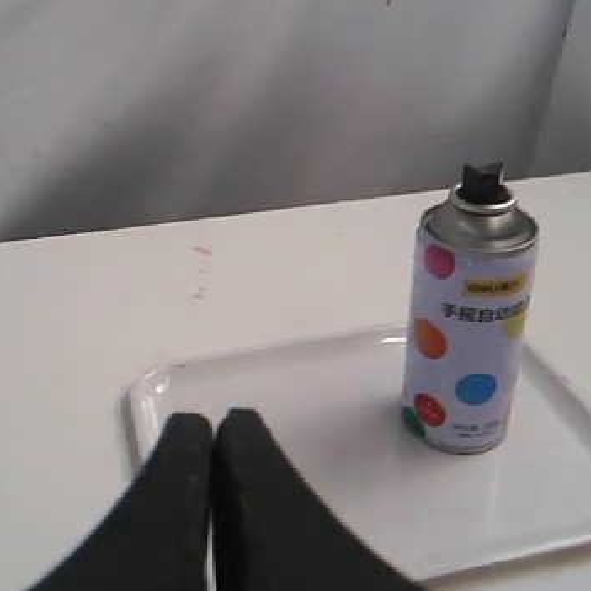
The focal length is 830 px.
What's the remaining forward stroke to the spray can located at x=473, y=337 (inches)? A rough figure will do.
approx. 12 inches

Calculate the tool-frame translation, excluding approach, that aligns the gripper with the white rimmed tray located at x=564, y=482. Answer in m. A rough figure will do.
0.19 meters to the right and 0.19 meters down

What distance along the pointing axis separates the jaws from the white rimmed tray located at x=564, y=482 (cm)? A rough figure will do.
approx. 29 centimeters

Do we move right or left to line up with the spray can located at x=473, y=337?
right

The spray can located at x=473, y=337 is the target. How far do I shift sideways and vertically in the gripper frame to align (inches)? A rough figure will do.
5 inches to the right and 4 inches down

